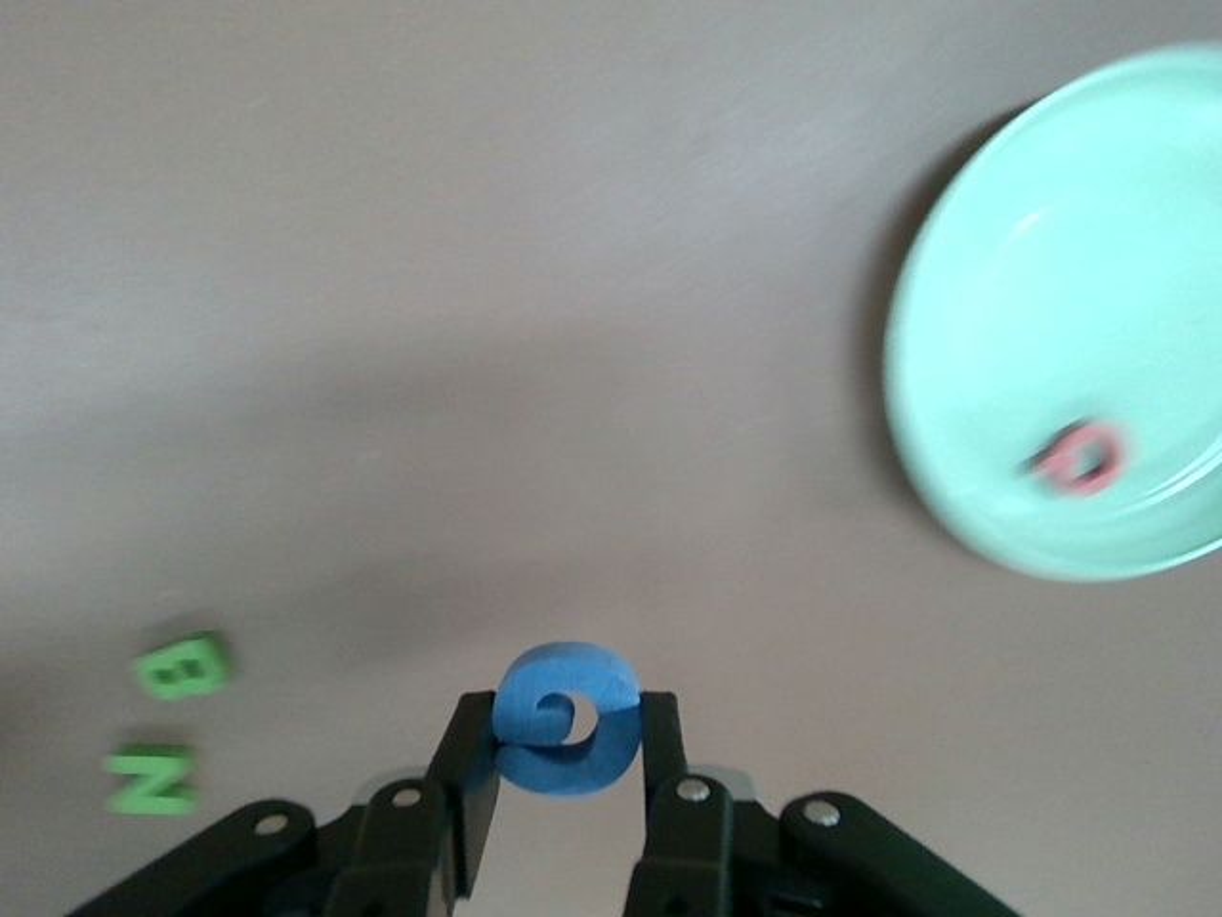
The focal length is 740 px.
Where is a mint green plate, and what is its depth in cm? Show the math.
Pixel: (1058, 295)
Edges: (1053, 94), (1053, 575)
Size in pixels = 575 - 94 = 481 px
True size ≈ 18.5 cm
Depth = focal length · true size / size in pixels = 740 · 18.5 / 481 = 28.5 cm
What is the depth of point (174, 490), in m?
0.298
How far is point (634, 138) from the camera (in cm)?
27.6
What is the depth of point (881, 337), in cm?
30.0
